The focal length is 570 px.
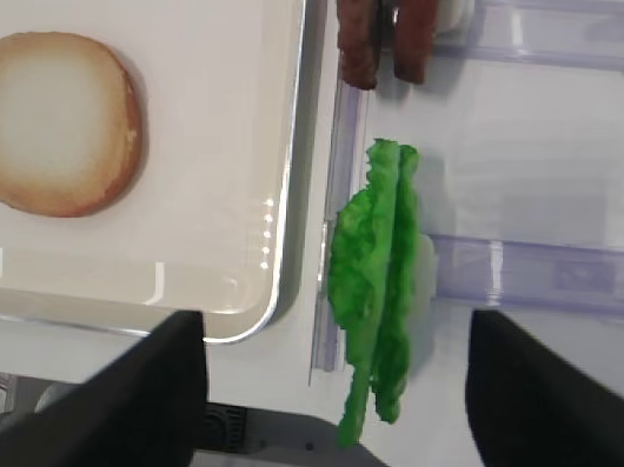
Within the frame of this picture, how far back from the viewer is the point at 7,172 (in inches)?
11.95

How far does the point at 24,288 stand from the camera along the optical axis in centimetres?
32.6

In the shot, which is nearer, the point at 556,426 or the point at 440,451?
the point at 556,426

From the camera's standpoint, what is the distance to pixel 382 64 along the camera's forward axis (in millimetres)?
301

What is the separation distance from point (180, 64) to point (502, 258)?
199mm

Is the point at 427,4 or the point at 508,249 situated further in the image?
the point at 508,249

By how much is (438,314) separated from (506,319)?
0.634 ft

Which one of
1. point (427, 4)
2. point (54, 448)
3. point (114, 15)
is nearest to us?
point (54, 448)

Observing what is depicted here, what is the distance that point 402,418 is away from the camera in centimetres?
30.4

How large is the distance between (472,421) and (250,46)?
0.245 metres

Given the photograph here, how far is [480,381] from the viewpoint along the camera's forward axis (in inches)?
4.34

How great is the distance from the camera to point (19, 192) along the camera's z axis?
0.304m

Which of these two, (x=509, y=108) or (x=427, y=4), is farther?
(x=509, y=108)

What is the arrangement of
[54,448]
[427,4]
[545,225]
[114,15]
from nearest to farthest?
1. [54,448]
2. [427,4]
3. [545,225]
4. [114,15]

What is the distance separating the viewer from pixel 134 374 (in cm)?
9.1

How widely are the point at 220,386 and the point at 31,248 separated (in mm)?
129

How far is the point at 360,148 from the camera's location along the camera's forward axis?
303 millimetres

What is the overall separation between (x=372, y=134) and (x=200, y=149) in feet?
0.304

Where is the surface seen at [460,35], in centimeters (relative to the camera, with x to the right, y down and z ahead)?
(7.4, -9.9, 28.4)

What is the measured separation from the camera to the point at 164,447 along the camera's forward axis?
0.322 ft

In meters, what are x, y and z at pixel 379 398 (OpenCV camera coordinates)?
(0.025, 0.061, 0.212)

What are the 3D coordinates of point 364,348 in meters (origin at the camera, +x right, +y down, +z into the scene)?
(0.017, 0.036, 0.181)

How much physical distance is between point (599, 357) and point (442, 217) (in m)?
0.107
